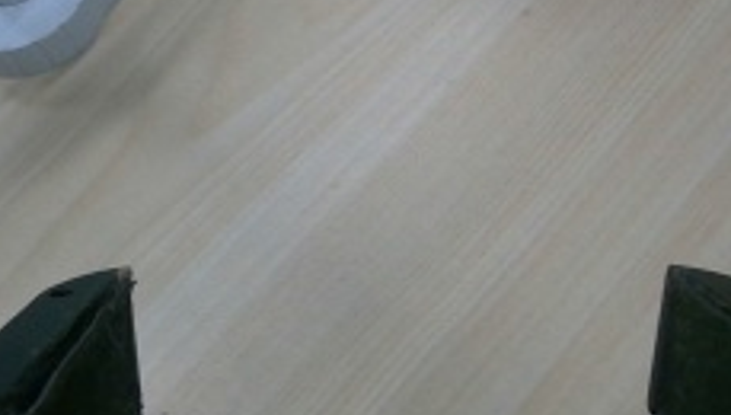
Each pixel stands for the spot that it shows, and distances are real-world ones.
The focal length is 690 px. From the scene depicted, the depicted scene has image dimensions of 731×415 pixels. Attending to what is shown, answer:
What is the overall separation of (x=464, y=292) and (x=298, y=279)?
0.167 ft

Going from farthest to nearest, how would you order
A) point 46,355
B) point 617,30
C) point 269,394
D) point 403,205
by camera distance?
point 617,30
point 403,205
point 269,394
point 46,355

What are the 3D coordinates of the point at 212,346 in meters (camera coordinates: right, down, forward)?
(-0.046, 0.042, 0.204)

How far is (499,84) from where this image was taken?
235 millimetres

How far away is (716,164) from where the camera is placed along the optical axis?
0.740 ft

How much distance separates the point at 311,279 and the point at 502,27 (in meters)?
0.110

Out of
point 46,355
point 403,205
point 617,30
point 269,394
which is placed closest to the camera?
point 46,355

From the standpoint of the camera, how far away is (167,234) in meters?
0.216

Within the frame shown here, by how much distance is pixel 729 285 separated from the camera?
8.8cm

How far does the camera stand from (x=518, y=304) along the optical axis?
0.687 ft

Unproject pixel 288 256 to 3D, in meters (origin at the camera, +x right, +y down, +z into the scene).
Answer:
(-0.024, 0.016, 0.214)

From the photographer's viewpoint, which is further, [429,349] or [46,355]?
[429,349]

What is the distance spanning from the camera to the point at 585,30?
0.243m

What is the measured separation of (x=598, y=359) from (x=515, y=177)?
62 millimetres

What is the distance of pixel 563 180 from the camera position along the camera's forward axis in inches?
8.80

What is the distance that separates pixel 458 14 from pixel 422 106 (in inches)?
1.50

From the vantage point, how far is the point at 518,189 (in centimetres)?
22.2

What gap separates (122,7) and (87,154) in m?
0.056

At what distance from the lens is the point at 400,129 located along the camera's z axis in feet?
0.753

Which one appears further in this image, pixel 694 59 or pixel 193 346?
pixel 694 59

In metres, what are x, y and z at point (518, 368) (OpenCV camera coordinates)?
(0.045, 0.048, 0.202)

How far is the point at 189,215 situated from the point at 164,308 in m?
0.031
